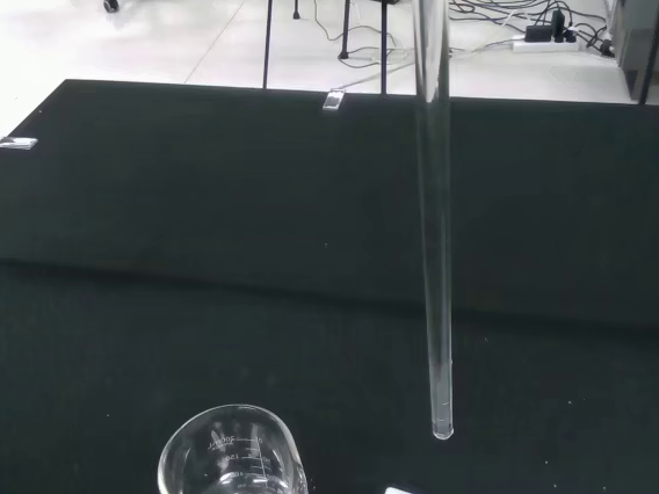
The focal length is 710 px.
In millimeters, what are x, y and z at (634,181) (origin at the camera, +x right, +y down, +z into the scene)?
(281, -61, 664)

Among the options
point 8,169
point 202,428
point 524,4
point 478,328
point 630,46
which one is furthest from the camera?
point 524,4

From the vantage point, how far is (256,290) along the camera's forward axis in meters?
0.581

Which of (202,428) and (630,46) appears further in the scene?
(630,46)

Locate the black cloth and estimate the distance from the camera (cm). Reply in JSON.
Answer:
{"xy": [122, 263], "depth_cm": 61.4}

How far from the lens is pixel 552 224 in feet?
2.045

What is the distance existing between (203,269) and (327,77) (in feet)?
6.214

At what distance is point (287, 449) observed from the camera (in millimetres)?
352

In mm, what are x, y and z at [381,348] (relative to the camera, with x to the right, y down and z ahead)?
(38, 76, 527)

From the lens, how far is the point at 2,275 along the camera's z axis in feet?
2.008

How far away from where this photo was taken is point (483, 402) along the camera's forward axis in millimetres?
485

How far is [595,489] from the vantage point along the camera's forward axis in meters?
0.434

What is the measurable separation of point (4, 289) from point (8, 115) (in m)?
1.970

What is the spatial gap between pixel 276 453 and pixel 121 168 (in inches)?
17.48

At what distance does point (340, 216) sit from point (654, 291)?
266 millimetres

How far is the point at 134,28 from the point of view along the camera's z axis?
2.833m

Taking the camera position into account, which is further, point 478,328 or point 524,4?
point 524,4

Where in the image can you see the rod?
(434, 239)

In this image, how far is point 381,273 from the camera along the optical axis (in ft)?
1.929
